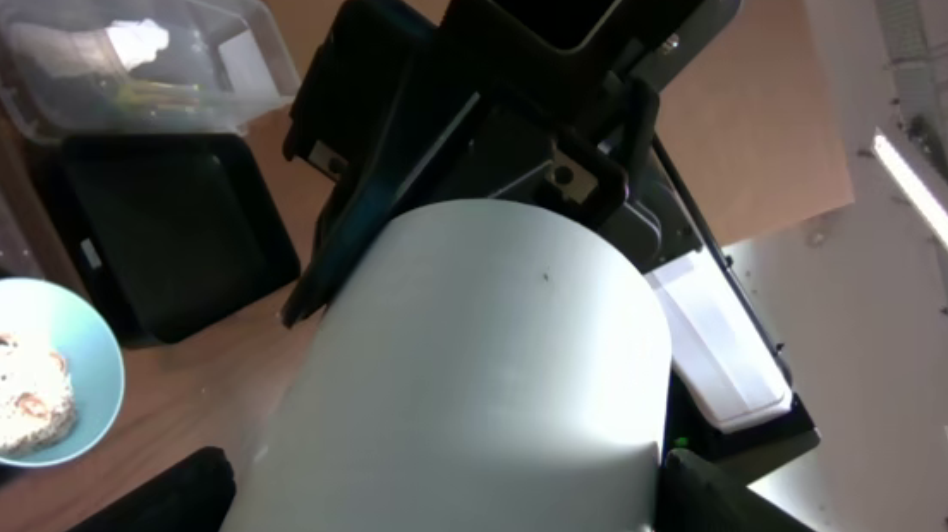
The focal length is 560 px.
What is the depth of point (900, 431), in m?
3.17
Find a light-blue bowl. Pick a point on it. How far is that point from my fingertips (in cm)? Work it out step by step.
Where the fingertips would meet: pixel (431, 480), depth ≈ 9.5 cm
Light-blue bowl: pixel (14, 306), depth ≈ 36.6 cm
Ahead = object depth - fingertip depth = 36.6 - 9.5 = 27.1 cm
Right of the fingertips ≈ -27.9 cm
Down from the fingertips ≈ -1.9 cm
Distance = sqrt(ahead^2 + right^2 + down^2) = sqrt(27.1^2 + (-27.9)^2 + (-1.9)^2) = 38.9 cm
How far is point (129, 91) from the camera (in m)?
0.52
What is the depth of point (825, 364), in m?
3.22
